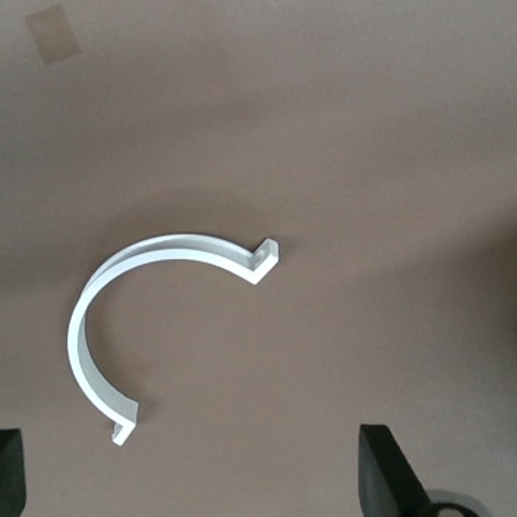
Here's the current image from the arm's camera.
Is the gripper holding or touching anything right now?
No, nothing
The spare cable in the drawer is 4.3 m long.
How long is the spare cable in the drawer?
4.3 m
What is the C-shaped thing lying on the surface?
It looks like a curved plastic clip or bracket with small tabs at its ends.
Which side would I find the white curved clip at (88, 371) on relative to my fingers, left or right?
left
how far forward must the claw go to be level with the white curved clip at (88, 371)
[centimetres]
24.3 cm
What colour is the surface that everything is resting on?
The surface is a brownish taupe.
